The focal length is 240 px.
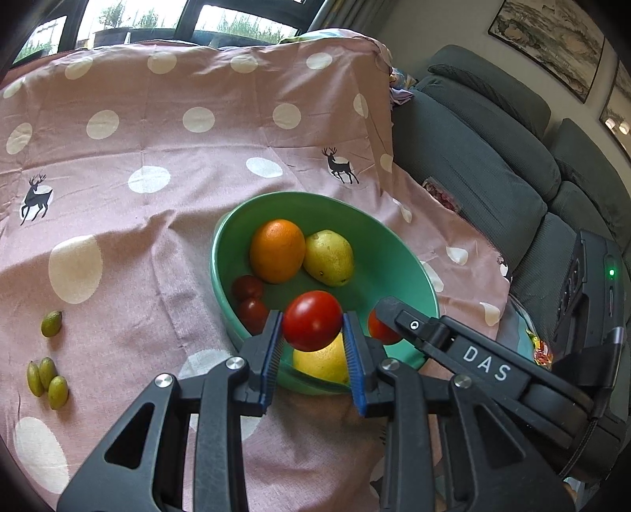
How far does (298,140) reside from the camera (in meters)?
0.49

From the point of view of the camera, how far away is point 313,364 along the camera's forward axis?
0.529ft

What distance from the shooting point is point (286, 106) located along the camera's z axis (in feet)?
1.56

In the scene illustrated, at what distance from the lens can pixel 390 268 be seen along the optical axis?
0.871 feet

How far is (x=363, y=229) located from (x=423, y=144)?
0.54 m

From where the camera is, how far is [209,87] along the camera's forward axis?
15.07 inches

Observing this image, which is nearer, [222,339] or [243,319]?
[222,339]

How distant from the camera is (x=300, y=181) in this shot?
41.4 cm

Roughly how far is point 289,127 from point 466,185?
1.632 feet

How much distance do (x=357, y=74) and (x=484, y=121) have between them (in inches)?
20.03

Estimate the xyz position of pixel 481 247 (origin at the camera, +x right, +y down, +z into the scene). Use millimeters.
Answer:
(435, -26, 529)

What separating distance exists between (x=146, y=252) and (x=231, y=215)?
0.321 ft

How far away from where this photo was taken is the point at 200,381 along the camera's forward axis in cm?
7.0

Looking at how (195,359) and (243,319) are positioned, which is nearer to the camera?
(195,359)

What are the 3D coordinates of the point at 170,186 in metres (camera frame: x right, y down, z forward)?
(-0.200, -0.098, 0.280)

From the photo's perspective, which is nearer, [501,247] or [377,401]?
[377,401]

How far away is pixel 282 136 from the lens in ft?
1.55
